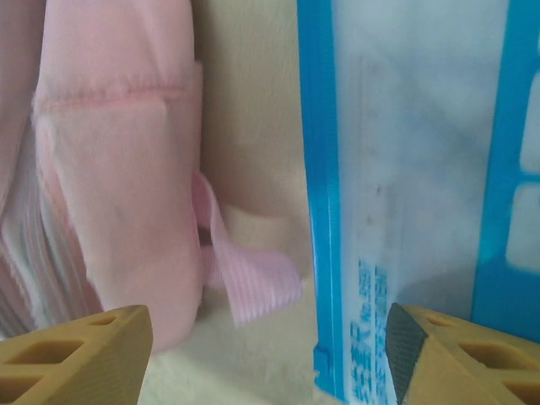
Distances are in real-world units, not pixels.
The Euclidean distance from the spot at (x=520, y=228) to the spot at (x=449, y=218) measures 1.4 centimetres.
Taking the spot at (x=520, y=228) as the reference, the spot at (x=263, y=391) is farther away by 10.6 centimetres.
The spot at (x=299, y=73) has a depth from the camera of 9.8 centimetres.
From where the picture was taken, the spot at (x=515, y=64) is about 6.5 centimetres away.
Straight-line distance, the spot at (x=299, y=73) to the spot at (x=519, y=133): 5.7 centimetres.
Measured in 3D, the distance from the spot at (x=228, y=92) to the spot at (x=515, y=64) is 9.1 centimetres.
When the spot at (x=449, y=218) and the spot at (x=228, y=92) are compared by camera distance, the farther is the spot at (x=228, y=92).
